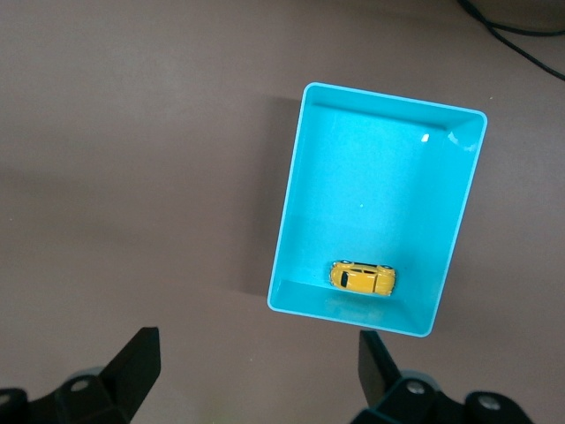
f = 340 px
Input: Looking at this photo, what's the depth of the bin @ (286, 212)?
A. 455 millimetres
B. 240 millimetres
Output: A
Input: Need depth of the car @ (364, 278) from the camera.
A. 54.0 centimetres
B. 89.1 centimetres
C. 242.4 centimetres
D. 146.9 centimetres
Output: A
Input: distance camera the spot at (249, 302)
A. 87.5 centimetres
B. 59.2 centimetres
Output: B
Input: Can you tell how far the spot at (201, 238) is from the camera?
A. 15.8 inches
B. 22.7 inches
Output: B
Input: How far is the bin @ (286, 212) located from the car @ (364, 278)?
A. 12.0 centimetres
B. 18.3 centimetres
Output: B
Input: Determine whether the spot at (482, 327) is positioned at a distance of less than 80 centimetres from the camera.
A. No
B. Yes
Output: B
